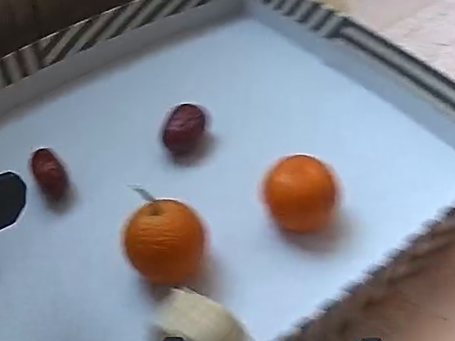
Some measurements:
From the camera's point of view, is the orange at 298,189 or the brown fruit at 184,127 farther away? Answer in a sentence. For the brown fruit at 184,127 versus the orange at 298,189, the deeper object is the brown fruit.
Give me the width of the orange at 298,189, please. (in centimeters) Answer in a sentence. A gripper closing on the orange at 298,189 needs an opening of about 3.0 centimeters.
